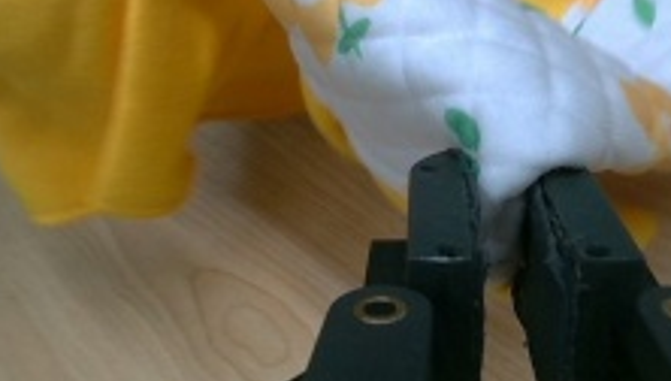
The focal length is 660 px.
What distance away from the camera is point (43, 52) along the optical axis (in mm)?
158

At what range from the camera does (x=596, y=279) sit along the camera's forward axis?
7.2 cm

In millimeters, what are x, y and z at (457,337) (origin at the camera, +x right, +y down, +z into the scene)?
(14, 17, 76)

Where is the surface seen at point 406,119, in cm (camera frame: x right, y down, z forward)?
(1.2, -1.2, 11.1)

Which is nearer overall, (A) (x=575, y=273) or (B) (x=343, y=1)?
(A) (x=575, y=273)

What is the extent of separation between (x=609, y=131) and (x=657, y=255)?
0.266ft

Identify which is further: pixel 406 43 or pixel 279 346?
pixel 279 346

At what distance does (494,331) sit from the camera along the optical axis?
0.172 meters

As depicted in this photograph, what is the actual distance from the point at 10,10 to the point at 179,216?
92 millimetres

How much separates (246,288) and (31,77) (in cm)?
8.1

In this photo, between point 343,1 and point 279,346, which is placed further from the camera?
point 279,346

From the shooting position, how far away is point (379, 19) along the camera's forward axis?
106 millimetres

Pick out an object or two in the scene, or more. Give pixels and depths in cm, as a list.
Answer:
- garment (403,13): 10.5 cm

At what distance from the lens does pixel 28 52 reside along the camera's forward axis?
0.157m

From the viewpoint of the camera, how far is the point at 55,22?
0.507ft

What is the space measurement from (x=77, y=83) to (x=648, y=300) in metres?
0.139

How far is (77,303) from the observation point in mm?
216

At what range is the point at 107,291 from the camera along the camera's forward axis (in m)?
0.216
